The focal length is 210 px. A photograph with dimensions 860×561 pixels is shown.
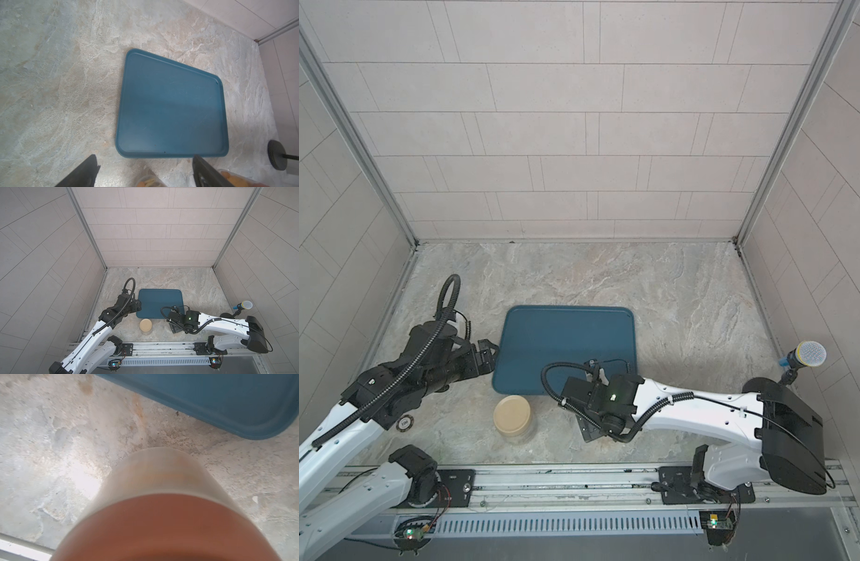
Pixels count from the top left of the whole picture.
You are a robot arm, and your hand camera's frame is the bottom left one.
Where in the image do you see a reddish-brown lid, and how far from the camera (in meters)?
(164,554), 0.057 meters

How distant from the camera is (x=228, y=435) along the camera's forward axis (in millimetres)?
171

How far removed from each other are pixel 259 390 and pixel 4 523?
0.788ft

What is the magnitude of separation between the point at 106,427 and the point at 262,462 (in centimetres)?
13.6

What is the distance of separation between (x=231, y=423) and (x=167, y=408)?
0.055m

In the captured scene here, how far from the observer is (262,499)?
18.5 cm

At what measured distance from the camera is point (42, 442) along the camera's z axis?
177 mm

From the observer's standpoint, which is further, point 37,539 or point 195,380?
point 37,539

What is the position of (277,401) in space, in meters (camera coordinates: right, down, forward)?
(0.105, -0.050, 0.160)

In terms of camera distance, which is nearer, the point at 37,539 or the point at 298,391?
the point at 298,391

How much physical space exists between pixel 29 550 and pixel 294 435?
0.250 metres

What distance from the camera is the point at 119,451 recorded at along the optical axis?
0.177 m

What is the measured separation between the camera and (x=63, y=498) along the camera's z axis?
0.622ft

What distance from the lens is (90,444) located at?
0.579ft

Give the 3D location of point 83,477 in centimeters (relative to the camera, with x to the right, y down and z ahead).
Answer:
(-5.5, 0.7, 18.4)

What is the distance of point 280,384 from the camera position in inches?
6.14

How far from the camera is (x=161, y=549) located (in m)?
0.057
